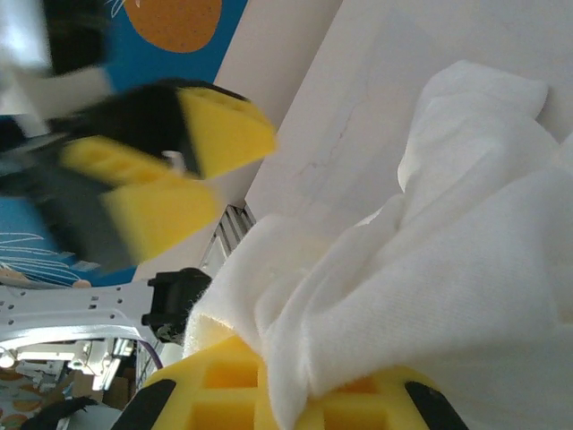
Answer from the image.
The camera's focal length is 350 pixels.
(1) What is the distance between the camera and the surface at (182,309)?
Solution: 396 millimeters.
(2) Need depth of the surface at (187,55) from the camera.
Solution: 585 millimeters.
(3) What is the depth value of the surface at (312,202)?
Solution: 469 millimeters.
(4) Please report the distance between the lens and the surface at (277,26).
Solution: 611 millimeters.
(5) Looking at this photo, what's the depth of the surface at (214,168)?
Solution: 219 millimeters.
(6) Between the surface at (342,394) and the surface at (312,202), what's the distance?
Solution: 413 millimeters.
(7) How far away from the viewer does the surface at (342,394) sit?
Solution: 60 millimeters.
